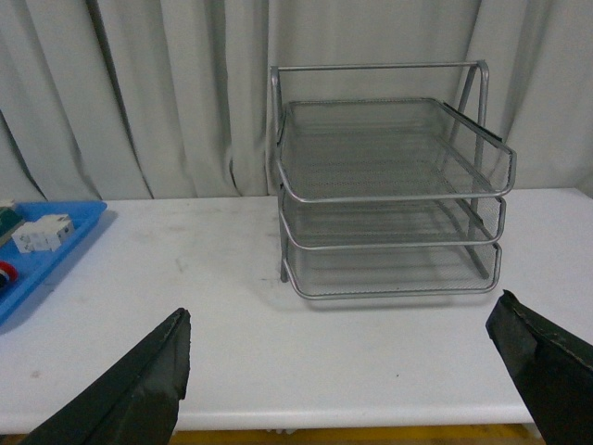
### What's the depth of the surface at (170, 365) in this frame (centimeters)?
8.5

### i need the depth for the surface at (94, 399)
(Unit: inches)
2.7

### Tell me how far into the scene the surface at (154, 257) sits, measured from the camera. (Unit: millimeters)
589

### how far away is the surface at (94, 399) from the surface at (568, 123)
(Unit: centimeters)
83.7

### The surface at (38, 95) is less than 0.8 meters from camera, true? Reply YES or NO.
YES

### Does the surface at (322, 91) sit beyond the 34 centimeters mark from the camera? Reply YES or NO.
YES

